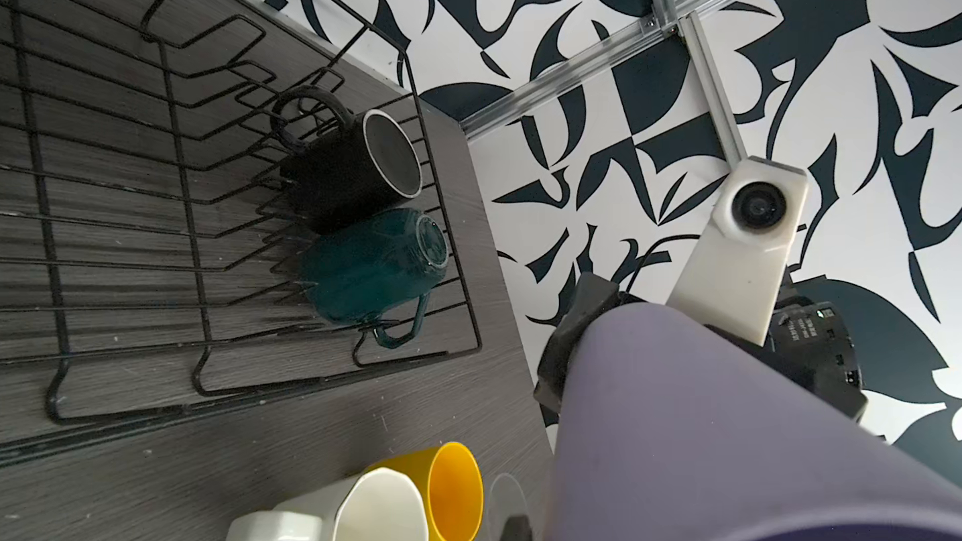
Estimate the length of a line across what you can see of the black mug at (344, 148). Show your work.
True span: about 11.6 cm
Endpoints: (280, 170), (402, 130)
Apparent span = sqrt((402 - 280)^2 + (170 - 130)^2) = 128 px
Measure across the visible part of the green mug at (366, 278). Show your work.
True span: about 11.6 cm
Endpoints: (345, 324), (400, 208)
Apparent span = sqrt((400 - 345)^2 + (324 - 208)^2) = 128 px
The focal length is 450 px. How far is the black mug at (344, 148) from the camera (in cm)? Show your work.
Depth = focal length * true span / apparent span = 450 * 11.6 / 128 = 40.8 cm
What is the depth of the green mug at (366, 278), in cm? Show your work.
Depth = focal length * true span / apparent span = 450 * 11.6 / 128 = 40.8 cm
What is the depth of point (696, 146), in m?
0.817
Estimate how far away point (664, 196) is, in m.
0.838
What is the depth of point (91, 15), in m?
0.326
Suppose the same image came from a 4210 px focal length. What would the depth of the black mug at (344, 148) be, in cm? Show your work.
Depth = focal length * true span / apparent span = 4210 * 11.6 / 128 = 381.5 cm
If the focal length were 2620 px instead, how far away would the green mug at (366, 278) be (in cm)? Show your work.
Depth = focal length * true span / apparent span = 2620 * 11.6 / 128 = 237.4 cm
